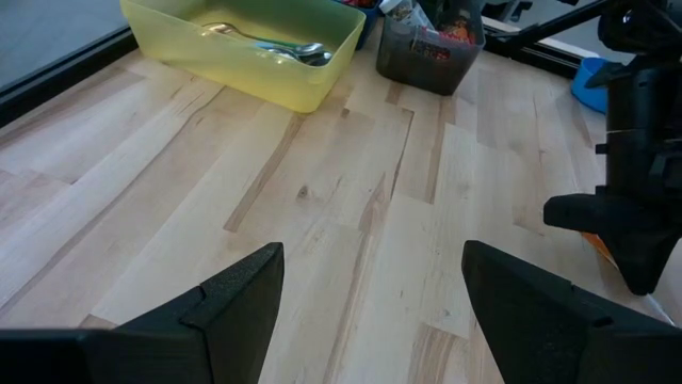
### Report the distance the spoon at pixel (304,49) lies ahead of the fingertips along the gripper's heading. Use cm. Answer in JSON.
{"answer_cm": 41.6}

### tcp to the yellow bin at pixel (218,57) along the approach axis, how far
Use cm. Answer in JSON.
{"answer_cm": 32.1}

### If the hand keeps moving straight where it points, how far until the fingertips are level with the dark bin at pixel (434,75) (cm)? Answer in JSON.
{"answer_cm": 41.4}

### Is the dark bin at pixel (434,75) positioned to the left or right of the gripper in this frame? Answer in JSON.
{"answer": "right"}

